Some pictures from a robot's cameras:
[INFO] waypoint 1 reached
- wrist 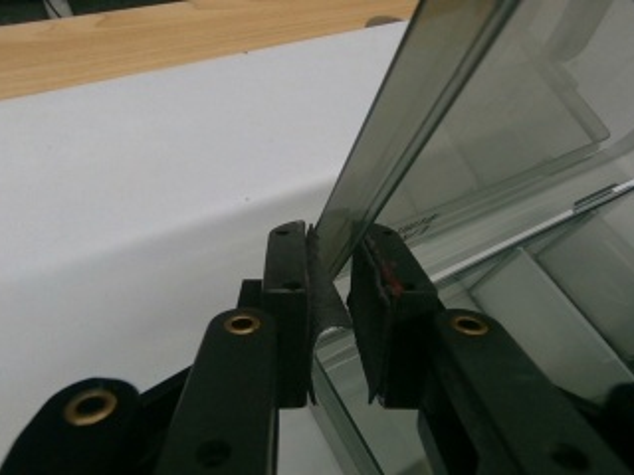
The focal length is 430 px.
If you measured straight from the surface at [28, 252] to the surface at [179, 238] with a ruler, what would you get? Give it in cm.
6.3cm

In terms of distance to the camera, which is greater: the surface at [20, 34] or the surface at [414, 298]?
the surface at [20, 34]

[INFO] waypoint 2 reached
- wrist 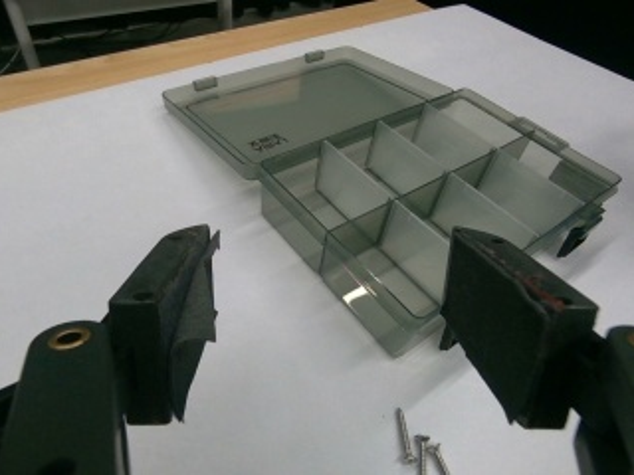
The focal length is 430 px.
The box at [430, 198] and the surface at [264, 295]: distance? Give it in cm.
12.1cm

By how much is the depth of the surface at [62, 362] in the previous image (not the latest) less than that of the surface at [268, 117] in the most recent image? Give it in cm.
19.1cm

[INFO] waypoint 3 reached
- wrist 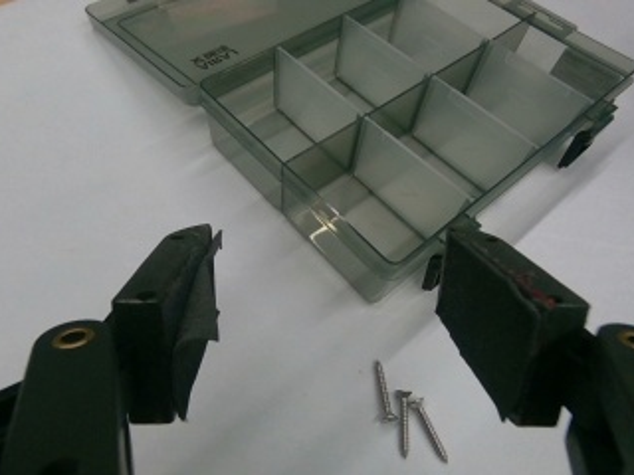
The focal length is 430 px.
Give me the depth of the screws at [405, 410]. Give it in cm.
17.0cm

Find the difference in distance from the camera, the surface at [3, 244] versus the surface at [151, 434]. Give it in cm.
3.4cm

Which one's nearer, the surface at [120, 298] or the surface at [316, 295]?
the surface at [120, 298]

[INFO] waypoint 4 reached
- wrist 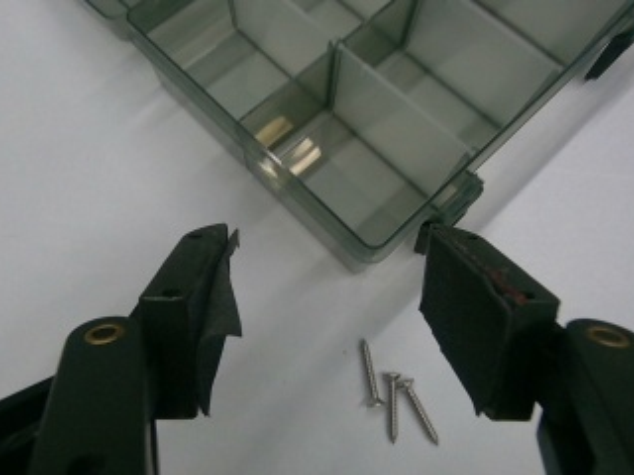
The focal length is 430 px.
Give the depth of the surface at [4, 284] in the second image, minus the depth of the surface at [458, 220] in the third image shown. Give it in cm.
3.8cm

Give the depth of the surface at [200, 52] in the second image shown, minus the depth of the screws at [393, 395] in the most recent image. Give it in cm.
30.1cm

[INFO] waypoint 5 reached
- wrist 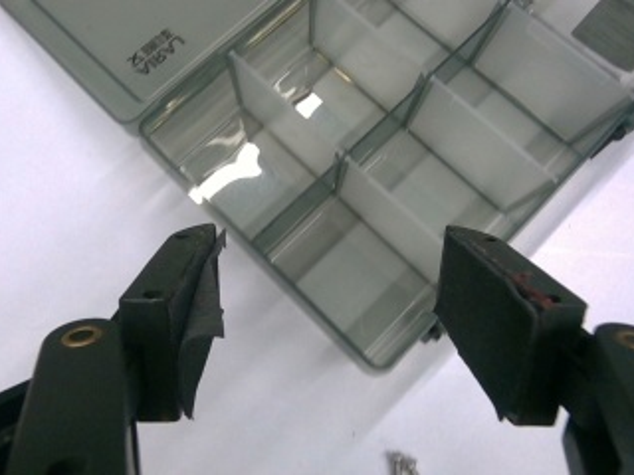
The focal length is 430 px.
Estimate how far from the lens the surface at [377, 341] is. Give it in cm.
18.7cm

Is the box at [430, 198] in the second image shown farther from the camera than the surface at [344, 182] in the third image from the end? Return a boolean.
true

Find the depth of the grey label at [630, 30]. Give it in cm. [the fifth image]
20.2cm

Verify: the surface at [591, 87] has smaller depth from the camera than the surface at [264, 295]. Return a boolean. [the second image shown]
false

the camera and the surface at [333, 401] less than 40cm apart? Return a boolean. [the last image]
true

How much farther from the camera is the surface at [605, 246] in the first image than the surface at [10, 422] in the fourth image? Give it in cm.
13.8cm

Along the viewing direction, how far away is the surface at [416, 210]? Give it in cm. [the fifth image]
20.2cm

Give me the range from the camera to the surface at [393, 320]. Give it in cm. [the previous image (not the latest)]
16.8cm

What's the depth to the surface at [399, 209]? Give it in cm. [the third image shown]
21.9cm

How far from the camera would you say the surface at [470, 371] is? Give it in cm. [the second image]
22.6cm

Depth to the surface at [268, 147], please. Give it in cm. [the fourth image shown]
18.5cm

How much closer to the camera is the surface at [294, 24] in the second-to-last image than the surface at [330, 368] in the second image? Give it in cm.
4.7cm

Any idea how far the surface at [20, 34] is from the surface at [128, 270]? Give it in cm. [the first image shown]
21.2cm

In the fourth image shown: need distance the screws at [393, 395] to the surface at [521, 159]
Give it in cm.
11.6cm

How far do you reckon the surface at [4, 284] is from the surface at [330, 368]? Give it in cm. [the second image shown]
17.7cm

